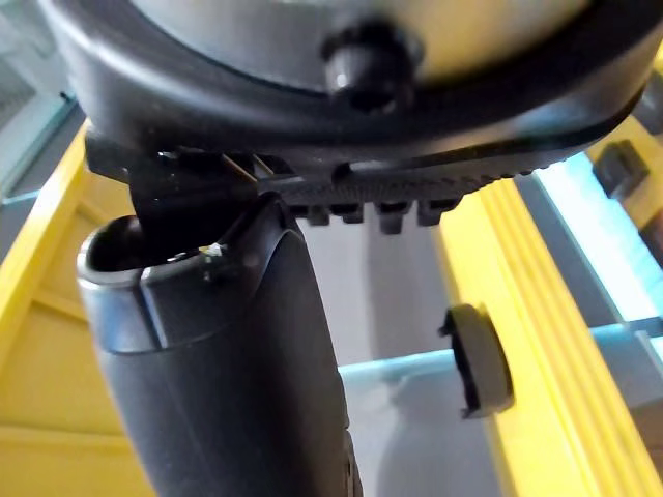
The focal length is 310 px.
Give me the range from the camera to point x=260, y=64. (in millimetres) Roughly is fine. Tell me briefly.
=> The camera sees point x=260, y=64 at a depth of 51 mm.
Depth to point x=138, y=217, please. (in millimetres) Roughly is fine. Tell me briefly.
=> The photo places point x=138, y=217 at a depth of 68 mm.
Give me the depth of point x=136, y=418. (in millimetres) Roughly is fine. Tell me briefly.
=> Looking through the camera, point x=136, y=418 is about 61 mm away.
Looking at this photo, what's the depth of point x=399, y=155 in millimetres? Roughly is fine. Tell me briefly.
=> The z-distance from the camera to point x=399, y=155 is 62 mm.
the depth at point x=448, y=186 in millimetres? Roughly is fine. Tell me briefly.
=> Measured from the camera, point x=448, y=186 is 78 mm away.
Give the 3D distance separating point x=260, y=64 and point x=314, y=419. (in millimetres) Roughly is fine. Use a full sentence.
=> Measured in 3D, the distance from point x=260, y=64 to point x=314, y=419 is 74 mm.
